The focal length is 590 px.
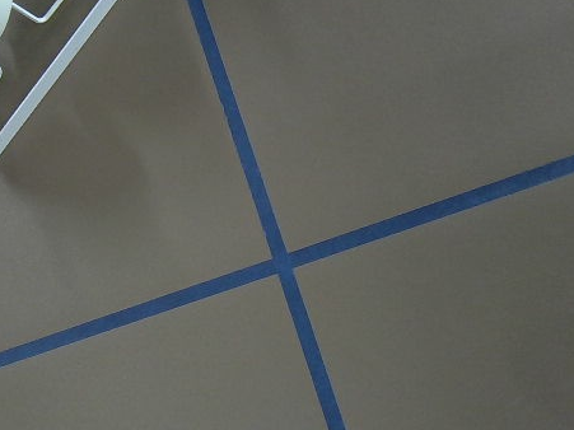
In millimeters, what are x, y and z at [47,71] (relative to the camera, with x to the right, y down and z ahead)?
(-166, -99, 402)

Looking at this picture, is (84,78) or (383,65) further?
(84,78)

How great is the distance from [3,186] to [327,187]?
0.230 metres

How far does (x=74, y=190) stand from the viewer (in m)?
0.400

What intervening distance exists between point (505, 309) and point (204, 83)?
235 millimetres

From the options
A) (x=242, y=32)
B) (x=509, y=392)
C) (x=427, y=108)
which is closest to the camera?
(x=509, y=392)

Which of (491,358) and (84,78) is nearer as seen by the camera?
(491,358)

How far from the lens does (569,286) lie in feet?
1.140

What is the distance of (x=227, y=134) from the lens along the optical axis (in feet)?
1.275

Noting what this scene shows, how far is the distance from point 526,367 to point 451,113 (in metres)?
0.154

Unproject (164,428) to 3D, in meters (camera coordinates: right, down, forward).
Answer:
(-0.078, 0.137, 0.372)

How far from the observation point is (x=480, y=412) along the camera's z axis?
346 mm

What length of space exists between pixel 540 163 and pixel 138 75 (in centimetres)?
26.1

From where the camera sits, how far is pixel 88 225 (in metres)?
0.396

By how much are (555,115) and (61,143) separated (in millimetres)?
317

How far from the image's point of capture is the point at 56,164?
15.91 inches

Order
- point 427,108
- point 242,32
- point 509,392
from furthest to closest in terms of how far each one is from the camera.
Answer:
1. point 242,32
2. point 427,108
3. point 509,392

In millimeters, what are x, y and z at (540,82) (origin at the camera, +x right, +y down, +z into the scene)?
(149, -78, 363)

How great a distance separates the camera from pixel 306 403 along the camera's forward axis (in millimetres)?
361

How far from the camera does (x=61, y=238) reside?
398 mm

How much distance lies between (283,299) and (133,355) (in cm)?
10.7

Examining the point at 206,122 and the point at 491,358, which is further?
the point at 206,122

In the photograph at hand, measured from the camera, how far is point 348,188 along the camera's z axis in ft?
1.222
